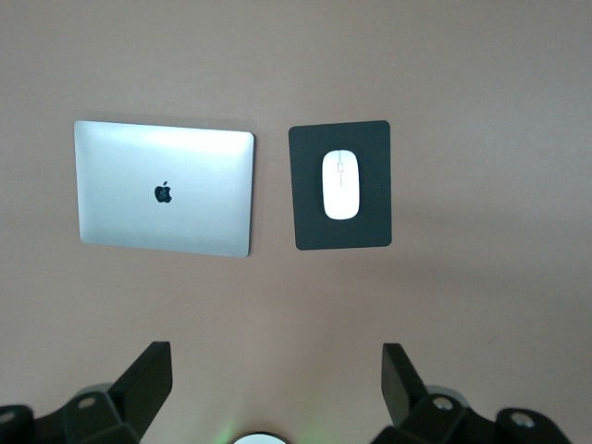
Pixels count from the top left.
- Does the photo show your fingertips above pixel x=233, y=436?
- yes
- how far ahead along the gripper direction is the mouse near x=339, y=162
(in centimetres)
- about 41.9 cm
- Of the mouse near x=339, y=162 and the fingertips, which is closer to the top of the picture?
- the mouse near x=339, y=162
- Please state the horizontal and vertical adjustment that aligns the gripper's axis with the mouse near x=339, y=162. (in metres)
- 0.075 m to the right, 0.127 m up
